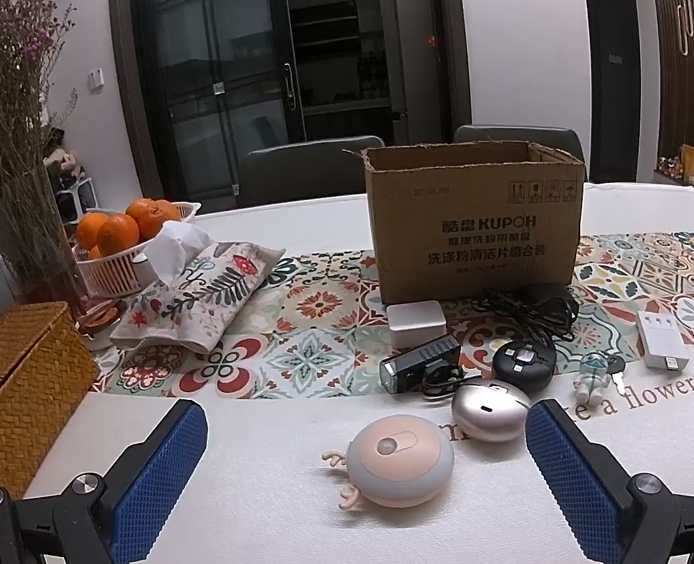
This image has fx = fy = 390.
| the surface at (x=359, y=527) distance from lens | 21 cm |
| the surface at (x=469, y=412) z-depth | 25 cm |
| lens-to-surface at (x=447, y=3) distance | 123 cm |
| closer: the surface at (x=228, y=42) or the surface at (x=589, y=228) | the surface at (x=589, y=228) |
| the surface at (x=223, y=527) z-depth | 22 cm |
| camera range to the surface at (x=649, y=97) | 198 cm |
